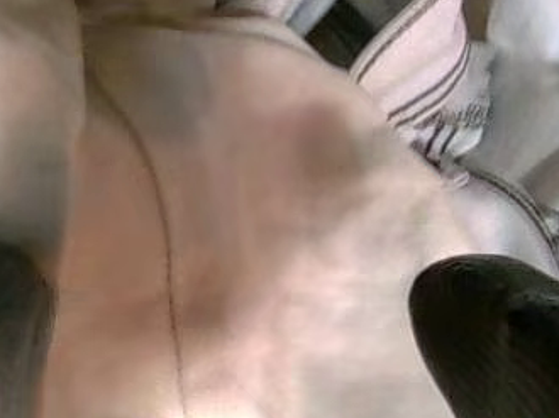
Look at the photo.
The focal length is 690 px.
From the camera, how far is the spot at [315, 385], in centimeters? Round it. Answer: ~14 centimeters.
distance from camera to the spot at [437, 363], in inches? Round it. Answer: ~4 inches.
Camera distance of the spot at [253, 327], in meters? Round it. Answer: ~0.14 meters.
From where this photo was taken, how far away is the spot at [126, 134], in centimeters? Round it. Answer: ~13 centimeters.
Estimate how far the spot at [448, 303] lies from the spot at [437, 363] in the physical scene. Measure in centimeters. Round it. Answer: ~1 centimeter.
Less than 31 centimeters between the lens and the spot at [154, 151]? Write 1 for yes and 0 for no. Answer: 1
